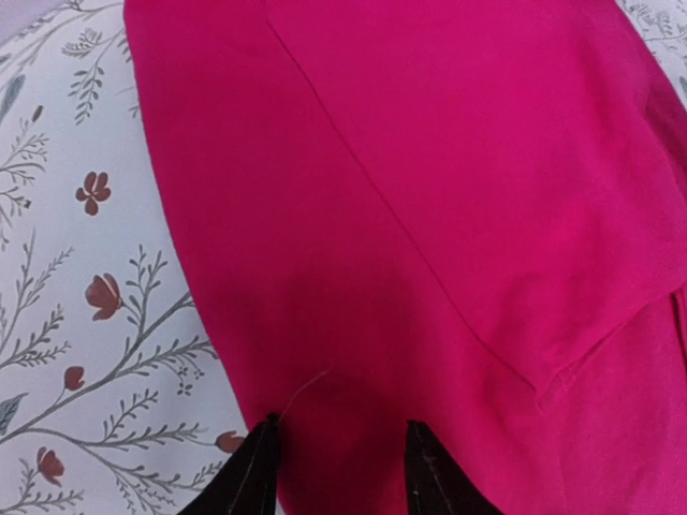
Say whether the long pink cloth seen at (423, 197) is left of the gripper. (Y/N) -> N
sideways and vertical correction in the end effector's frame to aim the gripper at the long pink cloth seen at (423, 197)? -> 25 millimeters to the right; 55 millimeters up
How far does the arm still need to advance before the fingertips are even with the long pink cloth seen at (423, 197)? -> approximately 44 millimeters
